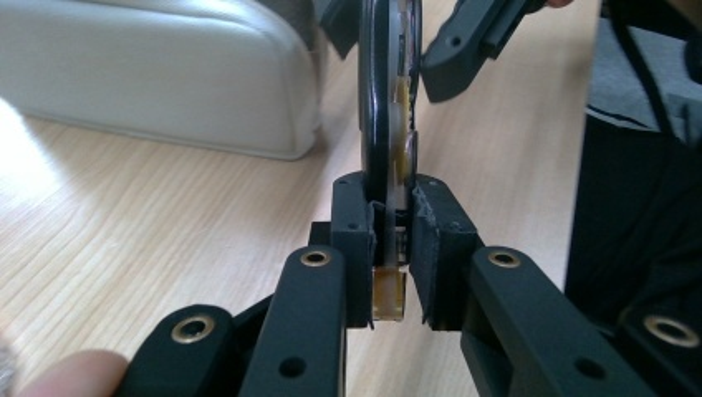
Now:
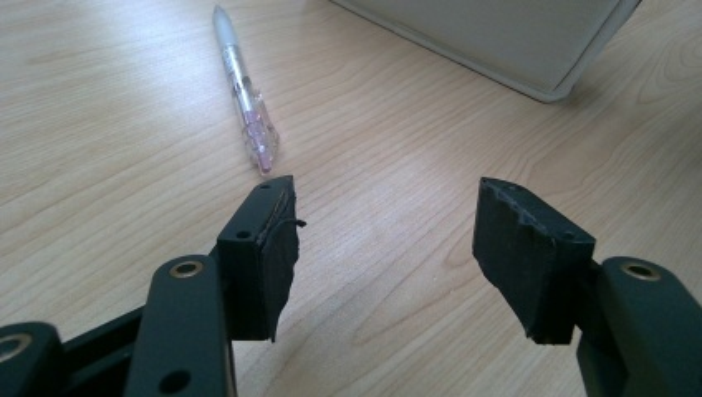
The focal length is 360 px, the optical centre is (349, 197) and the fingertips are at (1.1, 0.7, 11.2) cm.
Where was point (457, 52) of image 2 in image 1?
[196, 140]
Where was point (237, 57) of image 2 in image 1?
out of view
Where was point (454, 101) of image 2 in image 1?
[219, 182]
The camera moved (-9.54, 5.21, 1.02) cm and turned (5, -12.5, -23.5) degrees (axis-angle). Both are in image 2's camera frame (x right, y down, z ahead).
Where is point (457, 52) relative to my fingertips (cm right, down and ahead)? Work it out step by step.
Same point in image 1: (196, 140)
Lens distortion: small
Without the rotation = (196, 140) rotated by (-5, 12.5, 23.5) degrees = (308, 137)
Shift in x = 308 - 457 = -149 px
Pixels from centre = 308 - 349 = -41 px
Depth = (focal length * move right - pixels from centre * move ahead) / shift = (360 * (-9.54) - (-41) * 1.02) / (-149) = (-3434.4 - (-41.82)) / (-149) = -3392.58 / (-149) = 22.8 cm
Right of the camera = (x - centre x) * depth / focal length = (457 - 349) * 22.8 / 360 = 6.8 cm
Down from the camera = (y - centre y) * depth / focal length = (52 - 197) * 22.8 / 360 = -9.2 cm
Offset = (right, down, depth) - fingertips = (6.8, -9.2, 22.8) - (1.1, 0.7, 11.2) = (5.7, -9.9, 11.6) cm
Between the fingers? no
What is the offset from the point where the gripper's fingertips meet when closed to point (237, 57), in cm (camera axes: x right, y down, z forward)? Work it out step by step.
Same point in image 1: out of view, so can't triangulate
Depth: about 20.1 cm
Right of the camera = (x - centre x) * depth / focal length = (237 - 349) * 20.1 / 360 = -6.3 cm
Down from the camera = (y - centre y) * depth / focal length = (57 - 197) * 20.1 / 360 = -7.8 cm
Offset = (right, down, depth) - fingertips = (-6.3, -7.8, 20.1) - (1.1, 0.7, 11.2) = (-7.4, -8.5, 8.9) cm
Between the fingers? no
